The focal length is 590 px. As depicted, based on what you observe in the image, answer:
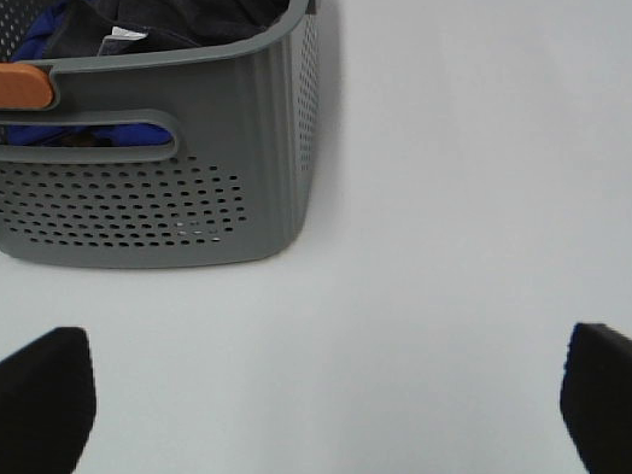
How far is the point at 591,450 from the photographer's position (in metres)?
0.112

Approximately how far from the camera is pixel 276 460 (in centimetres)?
35.4

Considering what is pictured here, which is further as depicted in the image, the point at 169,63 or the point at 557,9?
the point at 557,9

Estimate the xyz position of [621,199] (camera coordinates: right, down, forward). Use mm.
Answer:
(239, -29, 463)

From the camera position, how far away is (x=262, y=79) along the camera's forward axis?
30.4 cm

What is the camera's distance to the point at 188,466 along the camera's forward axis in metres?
0.355

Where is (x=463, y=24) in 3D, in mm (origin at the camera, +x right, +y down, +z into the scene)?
(155, -223, 614)

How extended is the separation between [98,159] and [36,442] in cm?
25.8

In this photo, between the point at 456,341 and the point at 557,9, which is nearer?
the point at 456,341

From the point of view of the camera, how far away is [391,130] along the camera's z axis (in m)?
0.520

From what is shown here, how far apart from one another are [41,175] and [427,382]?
264 mm

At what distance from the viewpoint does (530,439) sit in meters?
0.355

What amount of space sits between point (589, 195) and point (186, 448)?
13.68 inches

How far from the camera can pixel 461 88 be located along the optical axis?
55.2cm

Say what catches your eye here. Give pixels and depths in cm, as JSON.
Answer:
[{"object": "grey perforated basket", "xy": [151, 177], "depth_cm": 35.1}]

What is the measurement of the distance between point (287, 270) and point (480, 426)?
0.543 ft

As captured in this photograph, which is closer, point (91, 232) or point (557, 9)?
point (91, 232)

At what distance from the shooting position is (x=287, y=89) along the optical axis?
327 mm
